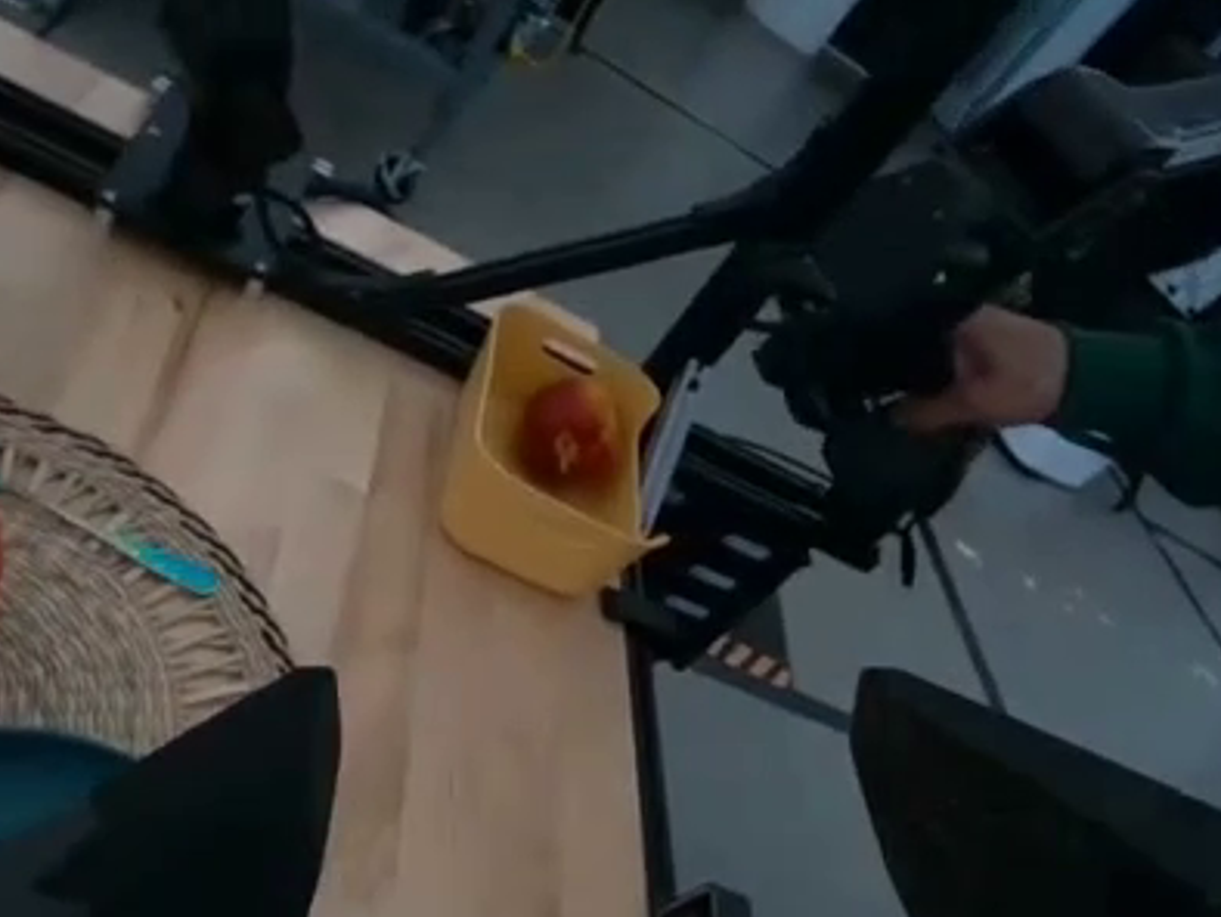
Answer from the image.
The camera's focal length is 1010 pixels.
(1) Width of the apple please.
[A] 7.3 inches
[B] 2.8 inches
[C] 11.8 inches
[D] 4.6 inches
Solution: [B] 2.8 inches
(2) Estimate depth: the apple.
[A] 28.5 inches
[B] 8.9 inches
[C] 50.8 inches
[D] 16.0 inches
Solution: [A] 28.5 inches
